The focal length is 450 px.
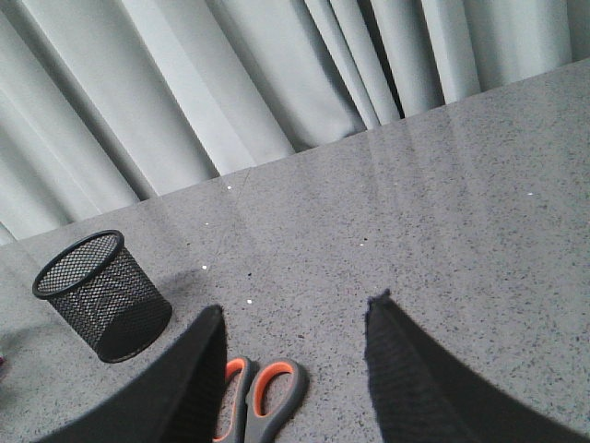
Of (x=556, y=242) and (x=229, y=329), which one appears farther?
(x=229, y=329)

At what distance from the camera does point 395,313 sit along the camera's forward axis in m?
0.10

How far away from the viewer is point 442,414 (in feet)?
0.21

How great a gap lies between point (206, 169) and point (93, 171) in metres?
0.18

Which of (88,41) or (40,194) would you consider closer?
(88,41)

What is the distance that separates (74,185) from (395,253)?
0.61 meters

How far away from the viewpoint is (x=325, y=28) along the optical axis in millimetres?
582

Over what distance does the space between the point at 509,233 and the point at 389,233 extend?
10.5 cm

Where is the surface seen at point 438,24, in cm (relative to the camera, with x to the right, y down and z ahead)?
(17.6, -23.5, 57.2)

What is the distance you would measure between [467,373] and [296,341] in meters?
0.30

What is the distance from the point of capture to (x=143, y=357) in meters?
0.42

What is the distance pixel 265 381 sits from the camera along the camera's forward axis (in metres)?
0.34

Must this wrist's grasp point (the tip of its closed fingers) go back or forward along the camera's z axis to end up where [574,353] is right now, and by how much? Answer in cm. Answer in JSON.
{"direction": "forward", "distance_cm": 15.2}

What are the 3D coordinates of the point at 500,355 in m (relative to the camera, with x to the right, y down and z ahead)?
(0.127, 0.090, 0.286)

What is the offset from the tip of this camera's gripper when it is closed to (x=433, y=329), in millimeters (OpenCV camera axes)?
(95, 51, 205)

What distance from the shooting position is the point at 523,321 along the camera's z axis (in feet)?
0.98

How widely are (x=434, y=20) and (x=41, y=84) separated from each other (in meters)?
0.56

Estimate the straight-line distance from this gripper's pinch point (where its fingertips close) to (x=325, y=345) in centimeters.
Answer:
24.3

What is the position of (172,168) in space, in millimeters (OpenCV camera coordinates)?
(-200, -69, 720)

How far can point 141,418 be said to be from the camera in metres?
0.07

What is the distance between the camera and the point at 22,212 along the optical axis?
2.636 feet

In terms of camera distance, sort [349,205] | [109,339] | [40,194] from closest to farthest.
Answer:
[109,339], [349,205], [40,194]

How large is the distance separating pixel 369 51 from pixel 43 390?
534 mm

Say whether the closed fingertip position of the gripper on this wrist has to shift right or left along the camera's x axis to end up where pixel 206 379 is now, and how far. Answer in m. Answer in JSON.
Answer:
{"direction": "left", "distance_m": 0.018}

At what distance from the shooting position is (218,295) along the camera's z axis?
457mm

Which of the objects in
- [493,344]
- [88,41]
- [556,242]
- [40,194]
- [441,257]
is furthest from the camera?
[40,194]
